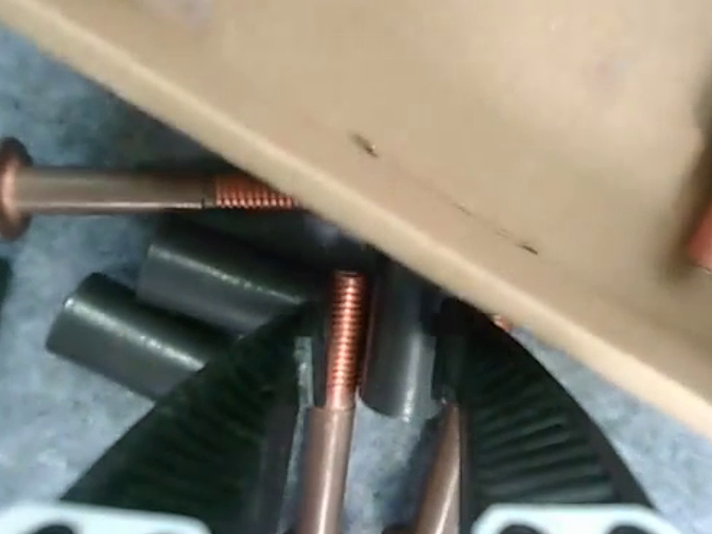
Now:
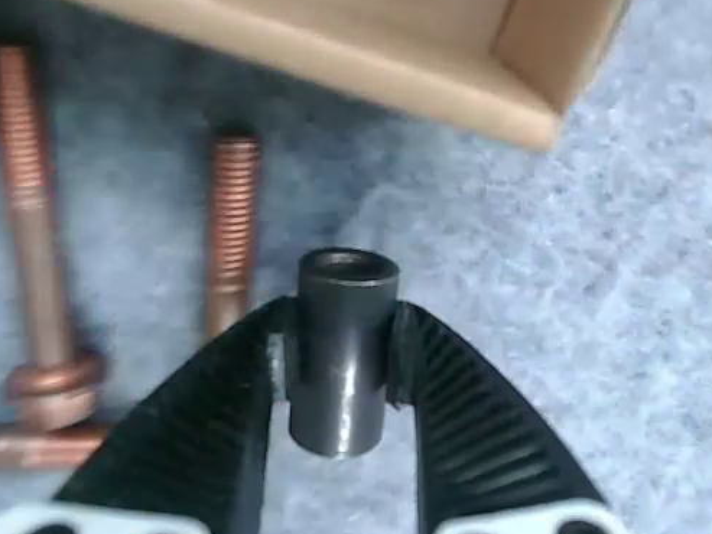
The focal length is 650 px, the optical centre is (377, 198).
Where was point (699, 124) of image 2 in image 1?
out of view
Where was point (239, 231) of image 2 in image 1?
hidden
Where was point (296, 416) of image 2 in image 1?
on the gripper
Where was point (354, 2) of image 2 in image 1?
[630, 292]
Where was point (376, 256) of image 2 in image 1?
hidden
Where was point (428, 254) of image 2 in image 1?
hidden
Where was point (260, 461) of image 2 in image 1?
on the gripper
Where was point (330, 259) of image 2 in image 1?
hidden
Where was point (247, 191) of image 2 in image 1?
hidden
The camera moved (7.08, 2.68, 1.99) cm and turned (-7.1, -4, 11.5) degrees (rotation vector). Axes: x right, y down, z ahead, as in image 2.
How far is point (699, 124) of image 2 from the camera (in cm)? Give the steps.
Match in image 1: out of view, so can't triangulate
Depth by eye ≈ 12.8 cm
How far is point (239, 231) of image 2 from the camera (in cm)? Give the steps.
Match in image 1: hidden, so can't triangulate
Depth by eye ≈ 12.6 cm
